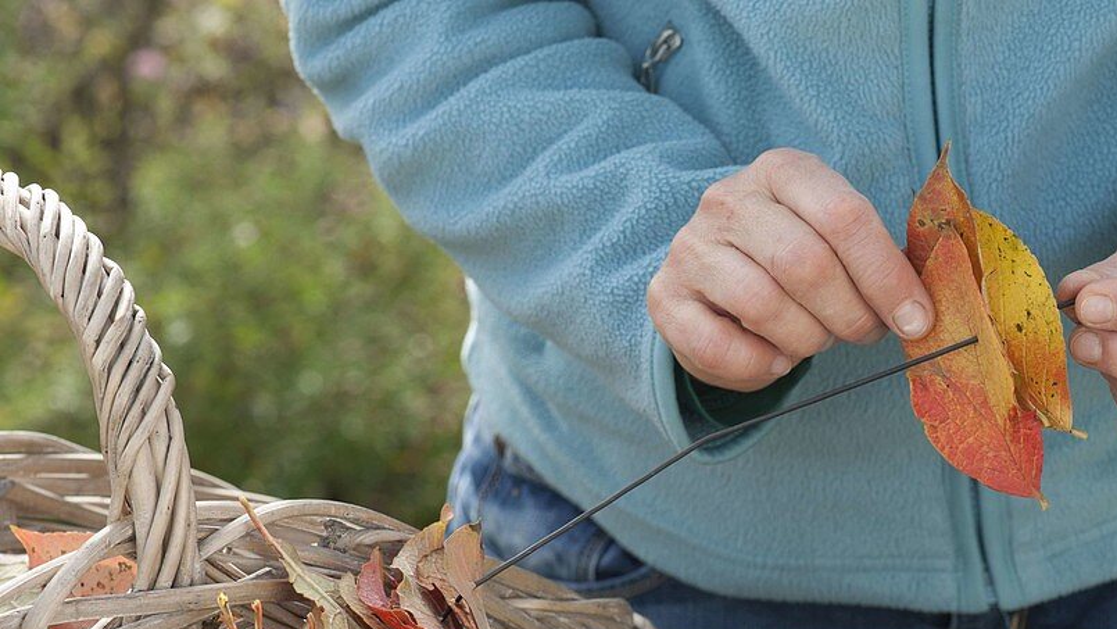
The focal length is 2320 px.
Q1. What is the real-world size of the autumn leaf at pixel 1005,354 at its longest? Report lengths in centimeters.
A1. 12

Q2. To grasp the autumn leaf at pixel 1005,354, what opening width is needed? Report lengths in centimeters.
A2. 5

